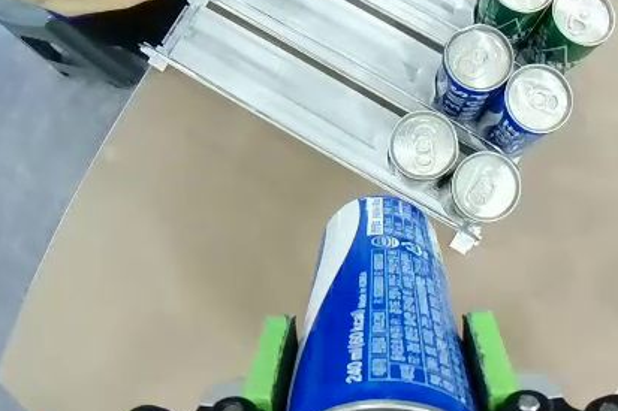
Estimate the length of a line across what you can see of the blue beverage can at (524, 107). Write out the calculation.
Physical size ≈ 4.7 cm
Edges: (504, 91), (554, 131)
Apparent size = √((554 - 504)² + (131 - 91)²) = 64 px
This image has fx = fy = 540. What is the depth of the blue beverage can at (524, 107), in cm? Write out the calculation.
Distance = focal length · physical size / apparent size = 540 · 4.7 / 64 = 39.7 cm
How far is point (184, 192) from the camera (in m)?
0.522
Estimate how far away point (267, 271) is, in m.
0.513
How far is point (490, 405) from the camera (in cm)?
11.0
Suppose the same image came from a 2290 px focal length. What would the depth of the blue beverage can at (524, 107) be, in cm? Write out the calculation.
Distance = focal length · physical size / apparent size = 2290 · 4.7 / 64 = 168.2 cm
